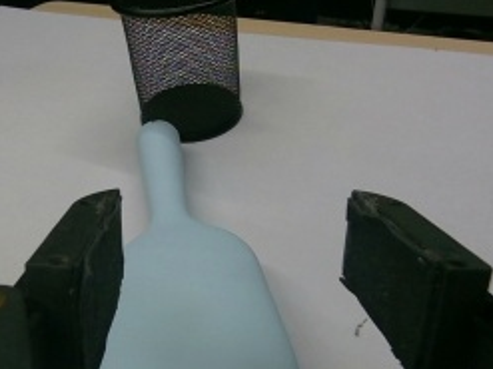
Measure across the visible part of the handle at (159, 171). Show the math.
True size ≈ 2.2 cm
Endpoints: (145, 174), (182, 168)
Size in the image = √((182 - 145)² + (174 - 168)²) = 37 px
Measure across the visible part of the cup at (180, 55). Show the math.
True size ≈ 7.5 cm
Endpoints: (130, 55), (238, 55)
Size in the image = 238 - 130 = 108 px
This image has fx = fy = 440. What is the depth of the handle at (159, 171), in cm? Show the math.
Depth = focal length · true size / size in the image = 440 · 2.2 / 37 = 26.2 cm
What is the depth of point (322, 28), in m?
0.525
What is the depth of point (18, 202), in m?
0.292
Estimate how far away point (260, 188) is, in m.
0.279
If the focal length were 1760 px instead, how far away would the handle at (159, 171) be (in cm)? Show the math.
Depth = focal length · true size / size in the image = 1760 · 2.2 / 37 = 104.6 cm
